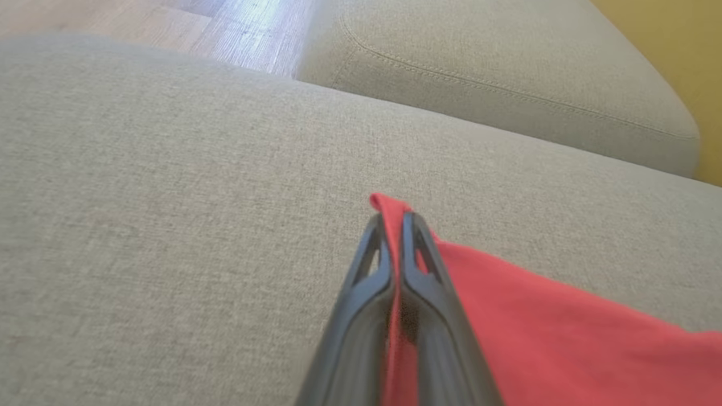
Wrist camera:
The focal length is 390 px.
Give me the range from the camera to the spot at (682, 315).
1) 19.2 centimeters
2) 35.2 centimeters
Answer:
1)
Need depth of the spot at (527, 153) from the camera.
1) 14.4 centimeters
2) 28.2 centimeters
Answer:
2)
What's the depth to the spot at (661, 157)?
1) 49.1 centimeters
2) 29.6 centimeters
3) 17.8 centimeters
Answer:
1)
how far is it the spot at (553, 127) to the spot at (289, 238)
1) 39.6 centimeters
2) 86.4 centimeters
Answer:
1)
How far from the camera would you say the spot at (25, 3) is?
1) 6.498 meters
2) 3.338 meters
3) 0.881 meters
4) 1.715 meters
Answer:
3)
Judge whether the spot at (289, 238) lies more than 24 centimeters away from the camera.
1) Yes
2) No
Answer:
2)
